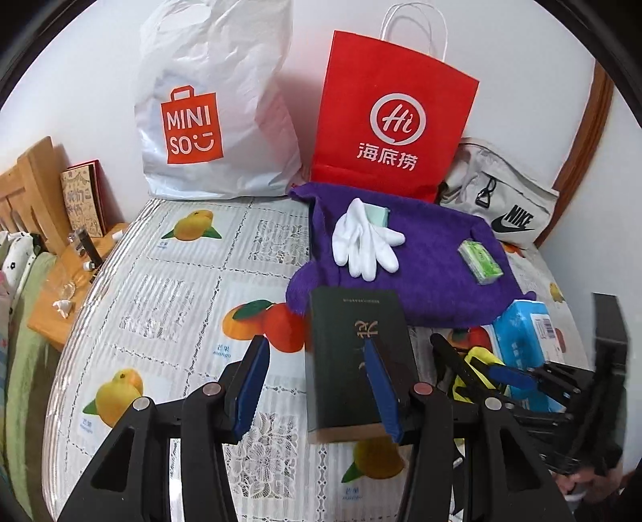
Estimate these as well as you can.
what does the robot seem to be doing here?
reaching for the dark book on the table
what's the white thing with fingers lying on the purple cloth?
a pair of white gloves
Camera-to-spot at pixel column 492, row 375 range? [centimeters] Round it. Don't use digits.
nineteen centimetres
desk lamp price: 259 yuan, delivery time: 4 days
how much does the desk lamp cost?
259 yuan
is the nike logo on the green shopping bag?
no, the nike logo is on the off-white bag at the right.
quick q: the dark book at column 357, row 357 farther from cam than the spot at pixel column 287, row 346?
no
